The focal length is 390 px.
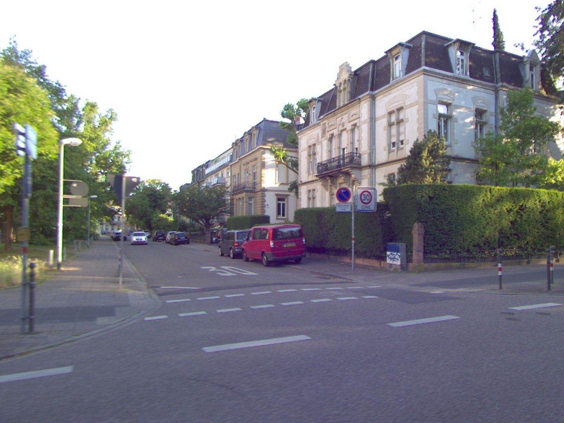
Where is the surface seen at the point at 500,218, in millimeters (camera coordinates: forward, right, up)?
(16234, 9319, -283)

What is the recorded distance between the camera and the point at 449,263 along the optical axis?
14.9 meters

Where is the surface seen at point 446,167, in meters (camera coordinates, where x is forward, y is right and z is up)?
(20.06, 8.57, 2.19)

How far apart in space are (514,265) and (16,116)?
17.3m

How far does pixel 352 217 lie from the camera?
16946 millimetres

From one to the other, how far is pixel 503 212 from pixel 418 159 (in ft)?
13.8

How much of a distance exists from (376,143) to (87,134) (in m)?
51.7

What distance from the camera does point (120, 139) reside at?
2459 inches

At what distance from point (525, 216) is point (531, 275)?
5816 millimetres

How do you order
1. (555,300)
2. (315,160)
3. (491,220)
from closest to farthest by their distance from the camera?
(555,300) < (491,220) < (315,160)

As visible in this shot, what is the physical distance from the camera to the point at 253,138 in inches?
1904

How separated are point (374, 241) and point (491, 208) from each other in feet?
17.2

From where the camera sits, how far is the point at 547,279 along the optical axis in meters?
10.9

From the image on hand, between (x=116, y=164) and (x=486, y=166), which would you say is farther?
(x=116, y=164)

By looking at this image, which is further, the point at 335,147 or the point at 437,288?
the point at 335,147

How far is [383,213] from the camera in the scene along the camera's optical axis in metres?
17.6

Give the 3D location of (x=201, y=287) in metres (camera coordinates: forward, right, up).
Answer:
(11.27, -2.27, -2.07)

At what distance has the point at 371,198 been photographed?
50.4ft

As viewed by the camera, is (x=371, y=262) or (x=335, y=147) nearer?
(x=371, y=262)

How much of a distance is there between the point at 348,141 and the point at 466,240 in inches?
579

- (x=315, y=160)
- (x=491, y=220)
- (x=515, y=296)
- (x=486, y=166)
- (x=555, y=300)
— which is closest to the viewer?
(x=555, y=300)

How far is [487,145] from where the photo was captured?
21.5m

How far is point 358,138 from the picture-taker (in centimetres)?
2747
